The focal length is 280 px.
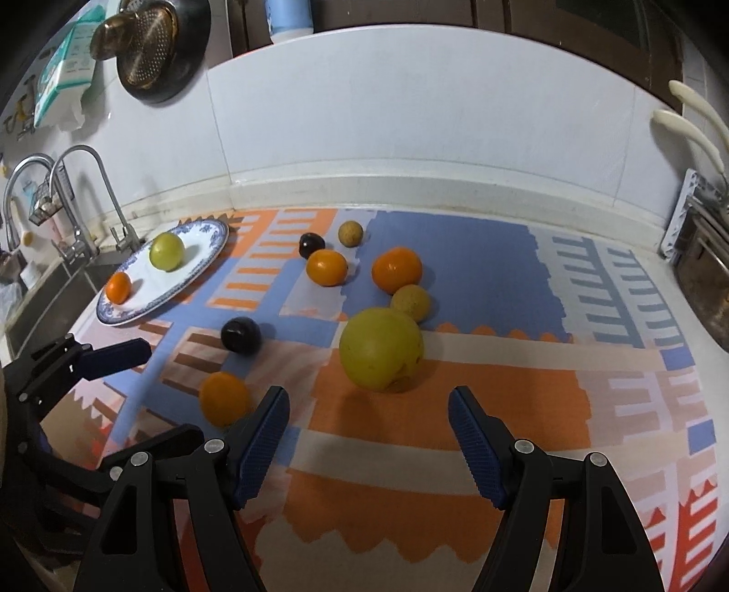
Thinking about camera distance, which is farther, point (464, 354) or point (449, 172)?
point (449, 172)

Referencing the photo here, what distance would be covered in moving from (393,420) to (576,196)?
36.7 cm

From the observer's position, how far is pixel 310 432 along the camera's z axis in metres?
0.152

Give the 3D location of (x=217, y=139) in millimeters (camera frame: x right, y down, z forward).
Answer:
(-233, -268, 325)

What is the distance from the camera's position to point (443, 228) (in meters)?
0.297

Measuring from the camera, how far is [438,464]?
0.134m

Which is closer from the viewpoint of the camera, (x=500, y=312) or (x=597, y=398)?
(x=597, y=398)

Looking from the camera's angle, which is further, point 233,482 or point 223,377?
point 223,377

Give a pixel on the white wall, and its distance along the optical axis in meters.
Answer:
(410,119), 0.278 meters

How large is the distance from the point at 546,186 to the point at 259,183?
404 mm

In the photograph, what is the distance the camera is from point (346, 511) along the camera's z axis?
0.390ft

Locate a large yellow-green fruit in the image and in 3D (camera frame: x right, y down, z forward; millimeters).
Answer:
(380,348), at (6, 18, 143)

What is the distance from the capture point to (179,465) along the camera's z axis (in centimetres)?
6.4

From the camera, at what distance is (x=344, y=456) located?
14.1 centimetres

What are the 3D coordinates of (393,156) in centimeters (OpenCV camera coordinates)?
(3.2, -20.1, 32.0)

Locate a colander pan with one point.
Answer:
[151,49]

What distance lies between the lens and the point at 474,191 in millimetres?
315

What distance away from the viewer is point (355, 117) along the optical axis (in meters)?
0.288

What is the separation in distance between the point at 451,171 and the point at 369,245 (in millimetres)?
155

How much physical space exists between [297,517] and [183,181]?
53.0 cm
